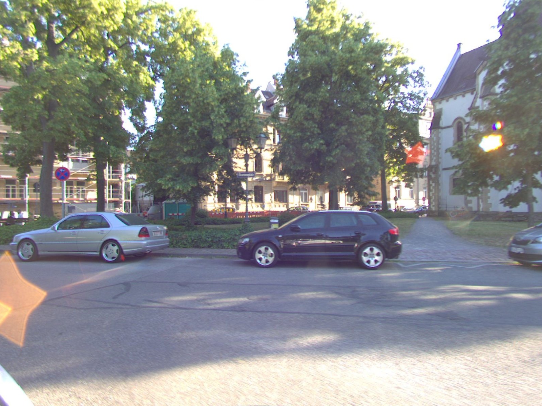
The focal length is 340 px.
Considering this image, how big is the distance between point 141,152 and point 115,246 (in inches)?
711

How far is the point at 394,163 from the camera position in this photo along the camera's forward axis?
33413 millimetres

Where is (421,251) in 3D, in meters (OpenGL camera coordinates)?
(4.71, -1.48, -10.75)

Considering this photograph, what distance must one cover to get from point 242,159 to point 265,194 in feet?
108

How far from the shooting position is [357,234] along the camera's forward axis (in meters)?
8.15

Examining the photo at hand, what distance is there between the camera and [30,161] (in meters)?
19.0

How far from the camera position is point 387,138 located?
19.2 m

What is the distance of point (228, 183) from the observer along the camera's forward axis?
13721 millimetres

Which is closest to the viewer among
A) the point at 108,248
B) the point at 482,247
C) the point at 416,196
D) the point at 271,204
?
the point at 108,248

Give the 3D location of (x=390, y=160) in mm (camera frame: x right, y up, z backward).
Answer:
(12974, 4516, -37003)

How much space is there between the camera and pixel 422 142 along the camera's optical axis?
115ft

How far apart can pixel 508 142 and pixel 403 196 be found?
5028cm

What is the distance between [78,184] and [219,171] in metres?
34.0

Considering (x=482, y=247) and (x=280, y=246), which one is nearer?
(x=280, y=246)

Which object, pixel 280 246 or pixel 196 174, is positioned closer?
pixel 280 246

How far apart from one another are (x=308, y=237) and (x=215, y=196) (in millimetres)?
6102

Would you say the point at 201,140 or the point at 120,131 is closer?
the point at 201,140

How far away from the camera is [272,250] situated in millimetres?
8275

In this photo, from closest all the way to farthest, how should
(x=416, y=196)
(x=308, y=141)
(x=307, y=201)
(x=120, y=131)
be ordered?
(x=308, y=141), (x=120, y=131), (x=307, y=201), (x=416, y=196)

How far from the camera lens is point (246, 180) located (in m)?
12.9

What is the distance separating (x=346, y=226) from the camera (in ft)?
26.9

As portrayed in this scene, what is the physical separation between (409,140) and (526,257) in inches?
1135

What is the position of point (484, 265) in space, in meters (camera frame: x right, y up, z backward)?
(5.42, -1.54, -8.74)
